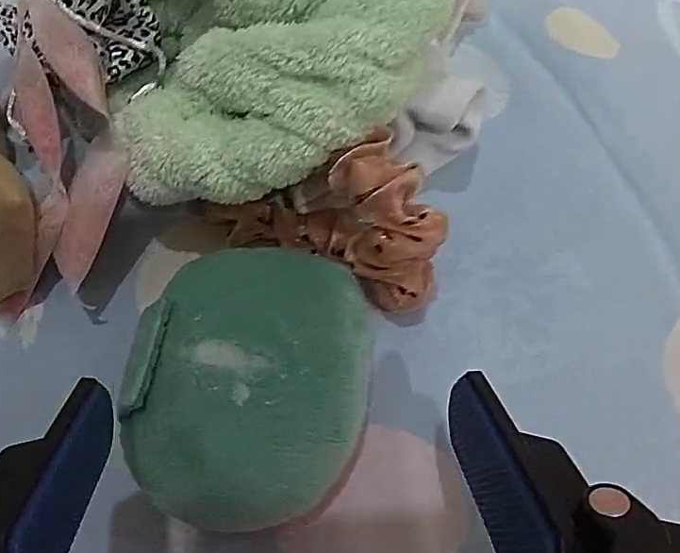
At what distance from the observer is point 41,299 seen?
17.4 cm

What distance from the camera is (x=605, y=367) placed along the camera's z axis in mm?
154

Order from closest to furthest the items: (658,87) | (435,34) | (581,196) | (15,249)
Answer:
(435,34) → (15,249) → (581,196) → (658,87)

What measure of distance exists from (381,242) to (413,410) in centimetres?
4.6

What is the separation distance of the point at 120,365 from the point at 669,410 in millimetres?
160

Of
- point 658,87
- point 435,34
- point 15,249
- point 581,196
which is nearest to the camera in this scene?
point 435,34

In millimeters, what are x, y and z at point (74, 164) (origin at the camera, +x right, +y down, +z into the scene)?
(-81, -34, 163)

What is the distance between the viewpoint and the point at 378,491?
0.14 meters

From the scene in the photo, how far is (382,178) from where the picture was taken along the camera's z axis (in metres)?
0.14

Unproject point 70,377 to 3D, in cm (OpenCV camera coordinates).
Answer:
(-8.0, 3.1, 16.1)

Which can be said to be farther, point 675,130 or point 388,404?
point 675,130

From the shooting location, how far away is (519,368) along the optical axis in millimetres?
156

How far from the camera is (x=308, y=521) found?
139 millimetres

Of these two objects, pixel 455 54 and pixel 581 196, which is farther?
pixel 455 54

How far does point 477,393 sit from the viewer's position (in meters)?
0.10

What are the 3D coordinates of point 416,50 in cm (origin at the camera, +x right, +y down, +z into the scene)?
(1.9, -5.4, 13.4)

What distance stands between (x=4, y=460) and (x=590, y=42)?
250 millimetres

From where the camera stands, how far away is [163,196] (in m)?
0.16

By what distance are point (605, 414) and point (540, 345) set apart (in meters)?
0.03

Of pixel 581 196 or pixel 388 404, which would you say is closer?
pixel 388 404

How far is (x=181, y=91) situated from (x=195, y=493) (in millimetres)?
104

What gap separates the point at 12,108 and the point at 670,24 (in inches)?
10.99

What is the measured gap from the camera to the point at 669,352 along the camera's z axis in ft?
0.51
